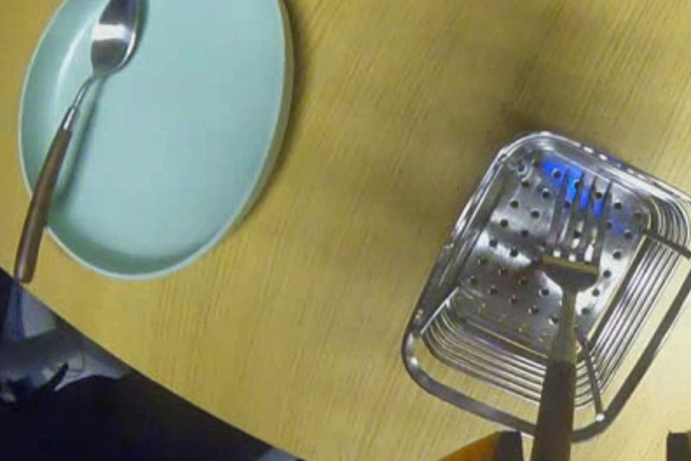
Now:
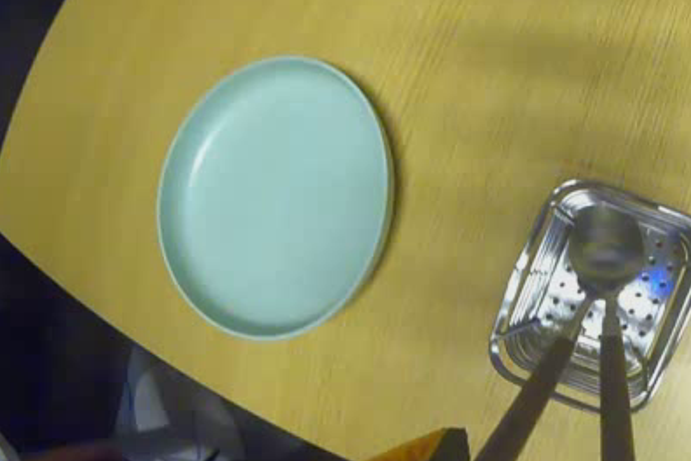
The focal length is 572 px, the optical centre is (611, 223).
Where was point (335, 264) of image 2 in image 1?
[214, 192]
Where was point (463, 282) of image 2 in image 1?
[365, 226]
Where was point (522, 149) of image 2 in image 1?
[465, 59]
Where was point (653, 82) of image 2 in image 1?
[637, 6]
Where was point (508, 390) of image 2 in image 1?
[410, 362]
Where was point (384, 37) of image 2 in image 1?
out of view
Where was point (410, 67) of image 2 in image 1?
out of view
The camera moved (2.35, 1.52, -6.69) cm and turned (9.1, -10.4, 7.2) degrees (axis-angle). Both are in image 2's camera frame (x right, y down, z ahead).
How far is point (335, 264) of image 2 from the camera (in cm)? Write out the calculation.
Match in image 1: (214, 192)
Lens distortion: too large to triangulate
Depth by eye: about 34.2 cm
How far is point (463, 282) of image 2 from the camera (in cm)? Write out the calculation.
Match in image 1: (365, 226)
Lens distortion: too large to triangulate
Depth by eye: about 34.1 cm
